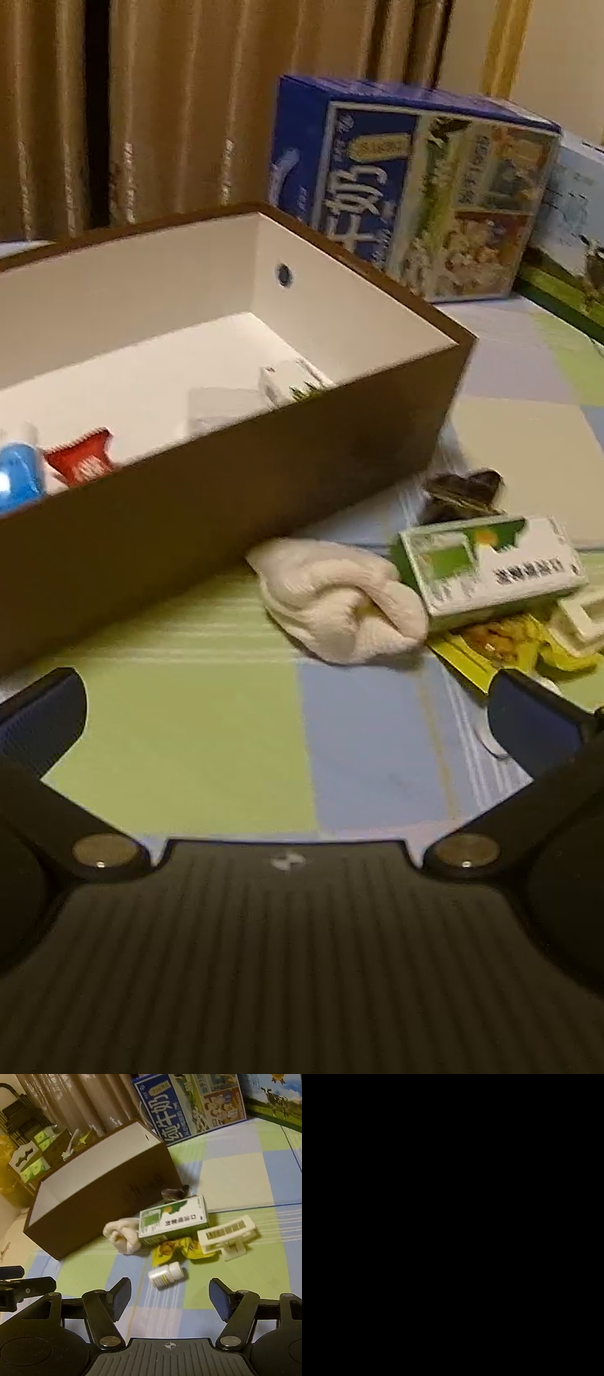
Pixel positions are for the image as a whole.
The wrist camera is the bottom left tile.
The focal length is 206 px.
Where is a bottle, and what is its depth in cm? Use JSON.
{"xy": [166, 1275], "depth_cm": 28.9}
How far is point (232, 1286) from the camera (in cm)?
26.9
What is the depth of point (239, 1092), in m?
0.463
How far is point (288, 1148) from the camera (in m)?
0.399
